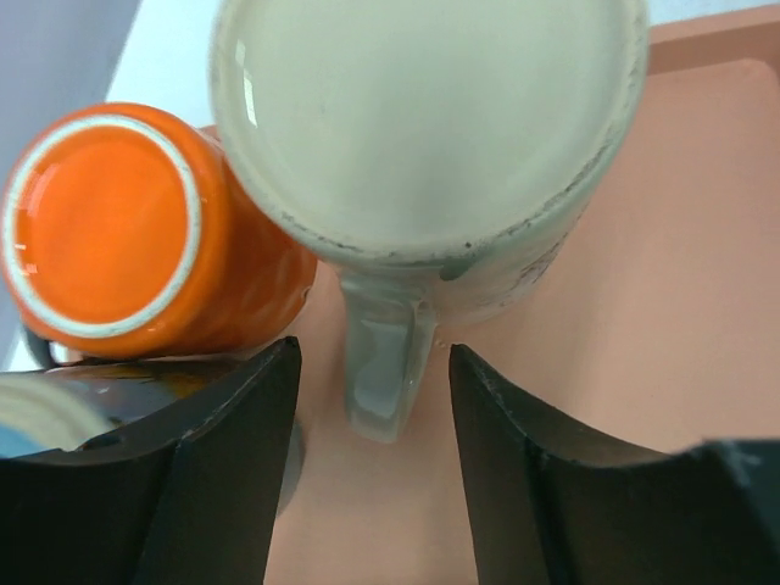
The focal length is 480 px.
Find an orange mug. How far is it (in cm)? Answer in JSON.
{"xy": [141, 255], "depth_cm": 14.2}
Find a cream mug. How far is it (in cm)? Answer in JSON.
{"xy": [429, 140], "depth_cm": 7.7}
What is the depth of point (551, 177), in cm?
7.3
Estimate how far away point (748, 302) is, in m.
0.194
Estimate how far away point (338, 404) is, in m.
0.217
